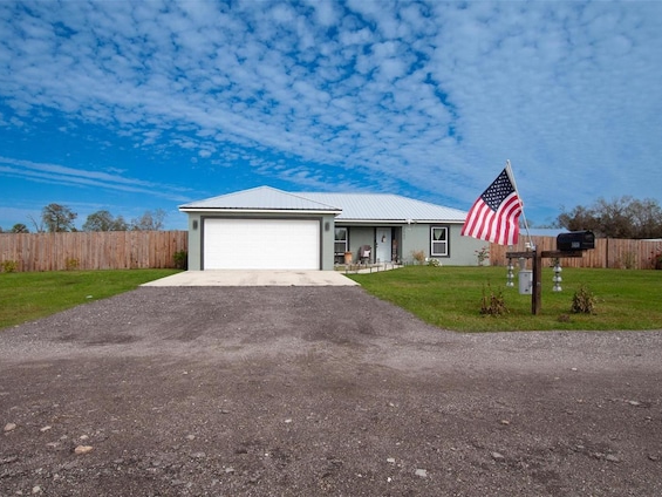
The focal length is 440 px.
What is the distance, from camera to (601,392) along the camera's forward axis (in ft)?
13.7

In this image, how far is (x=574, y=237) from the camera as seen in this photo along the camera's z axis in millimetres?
7983

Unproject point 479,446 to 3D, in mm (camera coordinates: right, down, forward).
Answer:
(1029, 1368, 3032)

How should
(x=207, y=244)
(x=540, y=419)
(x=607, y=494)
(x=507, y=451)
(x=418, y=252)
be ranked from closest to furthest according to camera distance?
(x=607, y=494) → (x=507, y=451) → (x=540, y=419) → (x=207, y=244) → (x=418, y=252)

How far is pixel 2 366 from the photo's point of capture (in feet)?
16.3

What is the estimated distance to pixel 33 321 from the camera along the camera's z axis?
25.6ft

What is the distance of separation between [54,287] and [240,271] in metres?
6.49

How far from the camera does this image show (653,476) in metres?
2.65

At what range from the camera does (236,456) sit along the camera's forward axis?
286 centimetres

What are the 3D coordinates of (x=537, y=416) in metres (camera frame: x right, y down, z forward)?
(1.67, 1.36, 3.56)

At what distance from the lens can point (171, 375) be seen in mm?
4638

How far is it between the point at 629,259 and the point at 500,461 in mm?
27492

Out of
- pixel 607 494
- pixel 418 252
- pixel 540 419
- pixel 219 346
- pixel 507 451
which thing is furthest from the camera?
pixel 418 252

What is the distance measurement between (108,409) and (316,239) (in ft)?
49.5

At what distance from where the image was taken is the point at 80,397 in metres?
3.90

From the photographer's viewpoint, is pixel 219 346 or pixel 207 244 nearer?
pixel 219 346

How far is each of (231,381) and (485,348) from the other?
11.5 feet

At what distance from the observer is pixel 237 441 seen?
307 centimetres

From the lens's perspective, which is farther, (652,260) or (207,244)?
(652,260)

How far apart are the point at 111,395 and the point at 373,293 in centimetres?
807

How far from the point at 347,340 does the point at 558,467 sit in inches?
156

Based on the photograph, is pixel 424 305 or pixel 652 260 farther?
pixel 652 260

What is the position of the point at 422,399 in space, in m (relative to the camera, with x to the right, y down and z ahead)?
(0.83, 1.37, 3.96)
